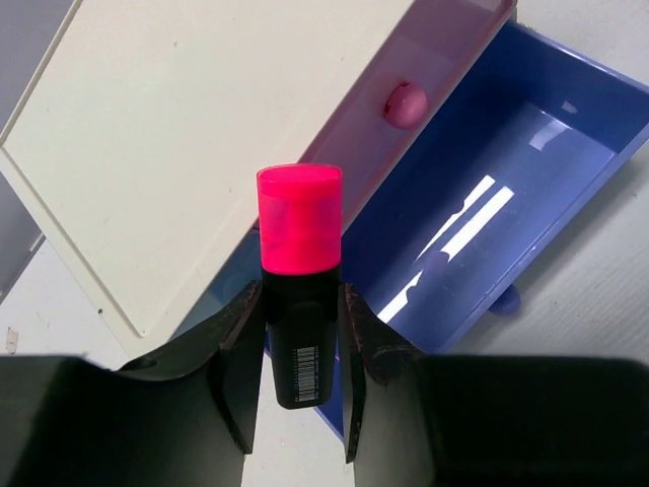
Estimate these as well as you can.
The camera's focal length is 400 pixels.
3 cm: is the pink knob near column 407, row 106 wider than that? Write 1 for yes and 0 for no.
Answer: 0
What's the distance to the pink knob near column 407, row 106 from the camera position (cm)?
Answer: around 16.5 cm
